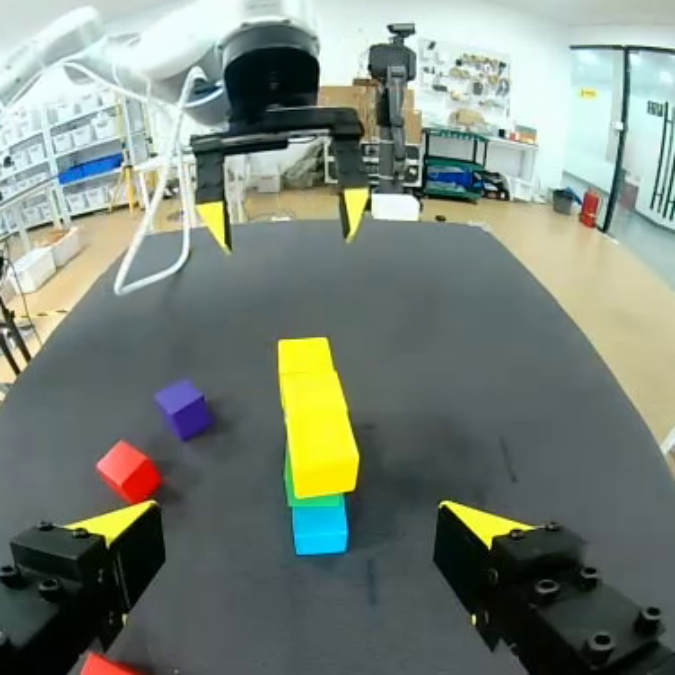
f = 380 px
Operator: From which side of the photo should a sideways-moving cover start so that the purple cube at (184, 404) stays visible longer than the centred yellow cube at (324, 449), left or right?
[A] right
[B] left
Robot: A
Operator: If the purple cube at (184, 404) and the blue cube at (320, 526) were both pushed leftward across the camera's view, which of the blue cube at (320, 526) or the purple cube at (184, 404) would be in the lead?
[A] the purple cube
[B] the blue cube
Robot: A
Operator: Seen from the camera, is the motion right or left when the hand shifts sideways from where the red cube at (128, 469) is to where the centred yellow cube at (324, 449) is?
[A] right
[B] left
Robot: A
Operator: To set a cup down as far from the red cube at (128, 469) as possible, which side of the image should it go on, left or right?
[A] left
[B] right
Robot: B
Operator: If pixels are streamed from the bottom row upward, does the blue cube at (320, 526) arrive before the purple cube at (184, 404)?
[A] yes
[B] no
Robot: A
